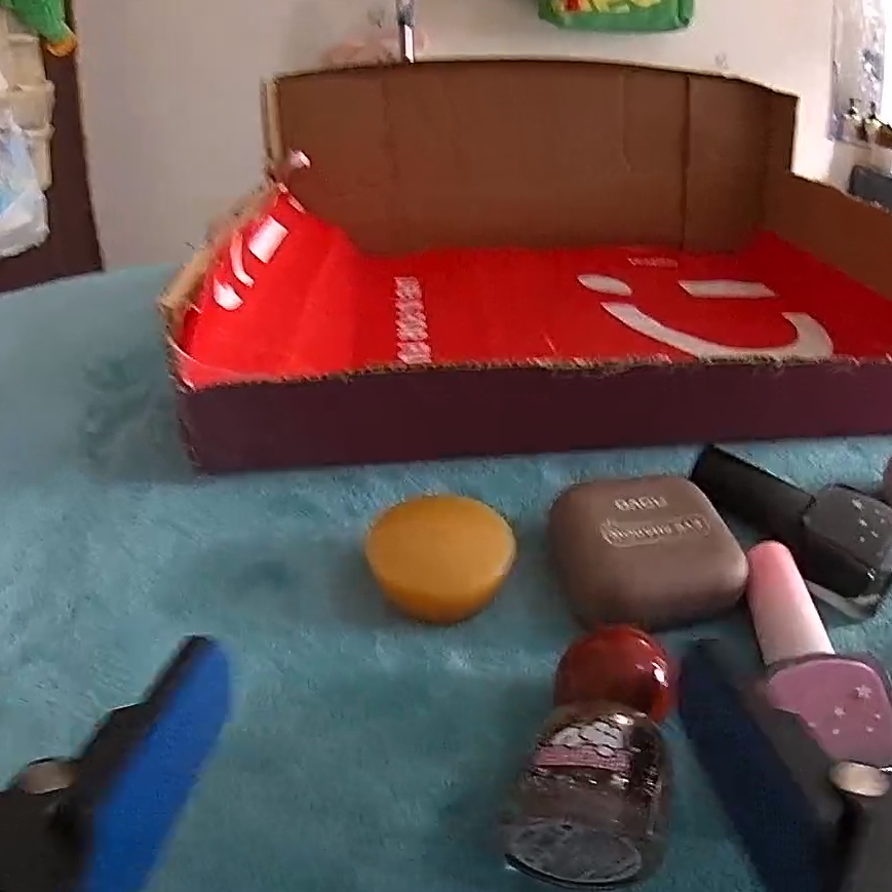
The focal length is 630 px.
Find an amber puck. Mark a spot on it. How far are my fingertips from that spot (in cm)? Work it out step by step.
Where the fingertips would meet: at (447, 639), depth ≈ 13.1 cm
Amber puck: at (440, 556), depth ≈ 15.5 cm
Forward = object depth - fingertip depth = 15.5 - 13.1 = 2.4 cm
Right of the fingertips ≈ -0.2 cm
Down from the fingertips ≈ -1.5 cm
Total distance = sqrt(forward^2 + right^2 + down^2) = sqrt(2.4^2 + (-0.2)^2 + (-1.5)^2) = 2.8 cm
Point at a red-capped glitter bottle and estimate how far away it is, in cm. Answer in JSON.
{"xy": [594, 775], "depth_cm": 9.4}
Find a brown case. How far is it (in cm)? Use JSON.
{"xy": [646, 549], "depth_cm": 15.3}
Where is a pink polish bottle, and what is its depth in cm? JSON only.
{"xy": [815, 672], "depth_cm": 11.5}
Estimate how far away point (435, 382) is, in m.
0.187
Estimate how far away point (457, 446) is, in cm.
21.1
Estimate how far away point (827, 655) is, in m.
0.120
